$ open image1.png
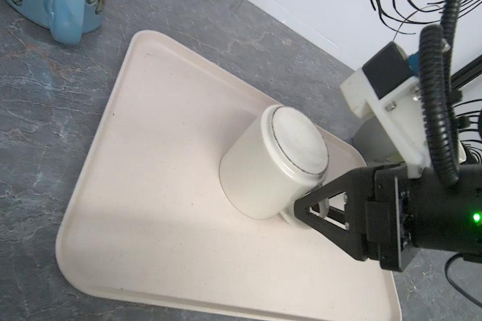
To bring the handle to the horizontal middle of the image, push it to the right.
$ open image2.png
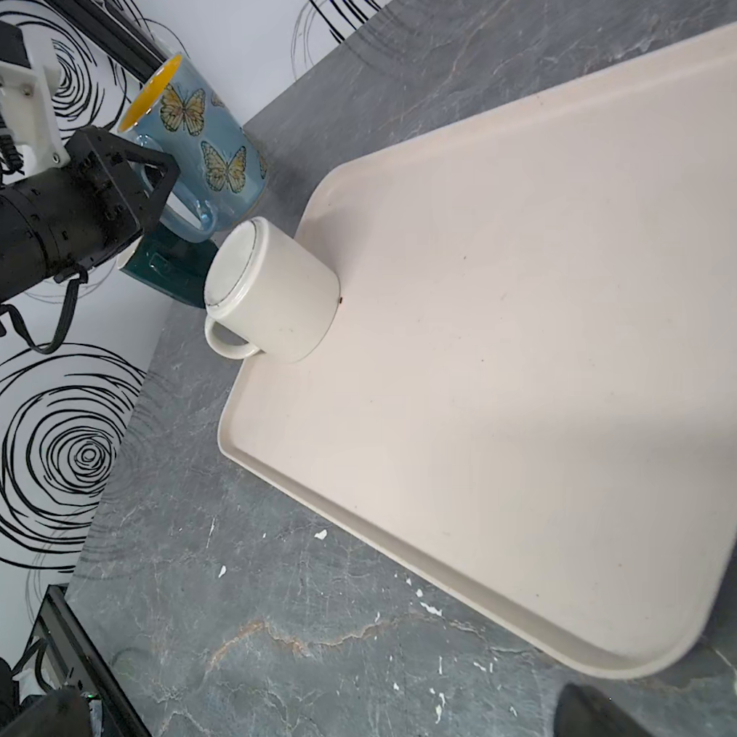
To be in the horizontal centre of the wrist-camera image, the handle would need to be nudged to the right.
